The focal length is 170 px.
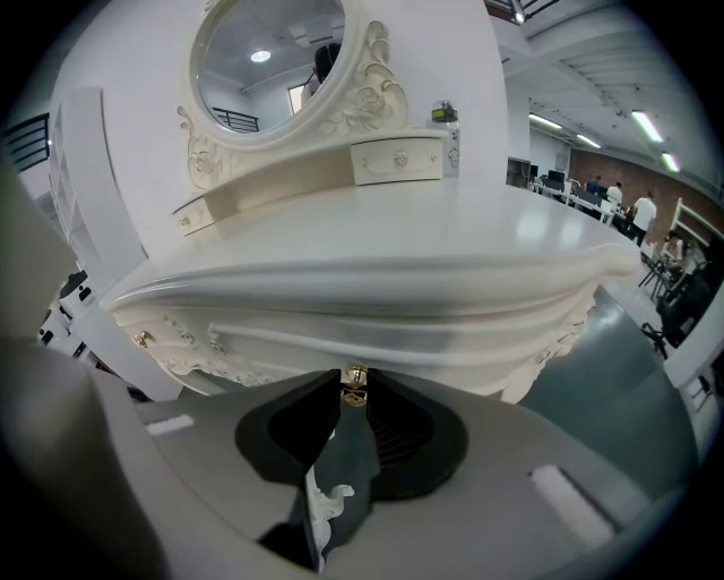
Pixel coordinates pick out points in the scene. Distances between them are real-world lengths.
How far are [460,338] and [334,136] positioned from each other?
1.550 feet

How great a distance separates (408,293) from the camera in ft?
0.212

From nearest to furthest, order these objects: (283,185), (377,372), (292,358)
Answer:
1. (377,372)
2. (292,358)
3. (283,185)

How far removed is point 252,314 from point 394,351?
102 mm

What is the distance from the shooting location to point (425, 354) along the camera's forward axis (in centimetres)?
9.7

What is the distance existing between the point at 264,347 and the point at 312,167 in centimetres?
40.4

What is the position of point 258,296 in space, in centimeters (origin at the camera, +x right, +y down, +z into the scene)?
(-5.2, 0.5, 8.3)

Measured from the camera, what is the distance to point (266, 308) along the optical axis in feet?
0.349

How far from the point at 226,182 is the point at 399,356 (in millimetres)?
474

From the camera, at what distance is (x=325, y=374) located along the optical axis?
0.094 metres

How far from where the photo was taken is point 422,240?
0.074m

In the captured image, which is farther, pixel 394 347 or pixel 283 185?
pixel 283 185

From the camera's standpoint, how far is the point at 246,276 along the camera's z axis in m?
0.082

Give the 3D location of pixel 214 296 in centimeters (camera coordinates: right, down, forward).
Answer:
(-9.3, 0.6, 9.2)

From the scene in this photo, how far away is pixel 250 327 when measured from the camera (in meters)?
0.118

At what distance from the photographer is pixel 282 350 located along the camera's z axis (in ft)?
0.403

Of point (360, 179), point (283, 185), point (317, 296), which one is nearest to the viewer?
point (317, 296)

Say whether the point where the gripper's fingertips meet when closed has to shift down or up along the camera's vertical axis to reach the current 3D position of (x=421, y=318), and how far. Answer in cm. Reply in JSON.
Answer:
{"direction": "up", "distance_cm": 3.5}

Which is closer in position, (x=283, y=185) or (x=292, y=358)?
(x=292, y=358)

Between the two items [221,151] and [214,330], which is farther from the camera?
[221,151]

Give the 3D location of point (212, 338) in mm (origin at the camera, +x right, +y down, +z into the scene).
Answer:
(-147, 51, 138)

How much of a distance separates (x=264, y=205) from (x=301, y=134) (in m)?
0.199

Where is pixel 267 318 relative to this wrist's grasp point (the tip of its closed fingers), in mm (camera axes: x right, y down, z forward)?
(-56, -31, 4)

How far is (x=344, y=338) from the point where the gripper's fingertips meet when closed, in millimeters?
22

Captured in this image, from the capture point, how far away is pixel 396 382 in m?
0.083

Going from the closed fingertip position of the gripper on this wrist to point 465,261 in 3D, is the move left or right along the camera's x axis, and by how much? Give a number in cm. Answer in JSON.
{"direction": "right", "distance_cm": 4.9}
